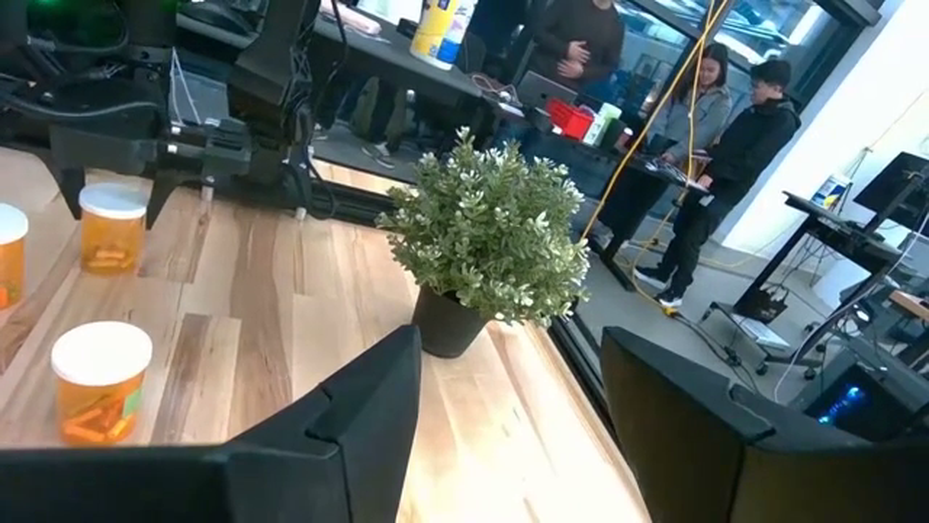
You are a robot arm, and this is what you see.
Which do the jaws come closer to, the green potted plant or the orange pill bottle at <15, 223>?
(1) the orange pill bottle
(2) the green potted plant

(2) the green potted plant

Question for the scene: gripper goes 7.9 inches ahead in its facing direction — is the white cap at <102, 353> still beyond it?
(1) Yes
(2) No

(2) No

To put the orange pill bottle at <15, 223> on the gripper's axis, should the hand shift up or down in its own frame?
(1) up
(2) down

(2) down

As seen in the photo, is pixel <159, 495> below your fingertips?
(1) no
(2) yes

(2) yes

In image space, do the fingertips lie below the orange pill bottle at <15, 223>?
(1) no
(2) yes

(2) yes

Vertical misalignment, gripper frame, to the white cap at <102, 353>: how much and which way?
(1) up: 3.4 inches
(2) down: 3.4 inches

(2) down: 3.4 inches

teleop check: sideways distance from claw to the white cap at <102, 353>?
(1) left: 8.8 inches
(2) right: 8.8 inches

(1) left: 8.8 inches

